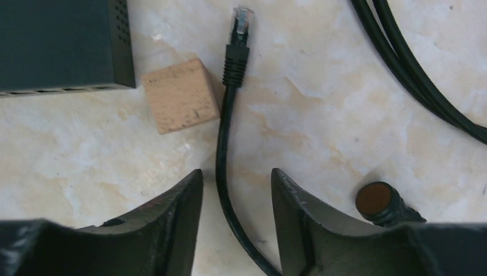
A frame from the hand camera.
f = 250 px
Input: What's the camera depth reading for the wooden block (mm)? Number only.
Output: 118
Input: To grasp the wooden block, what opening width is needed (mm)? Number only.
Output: 30
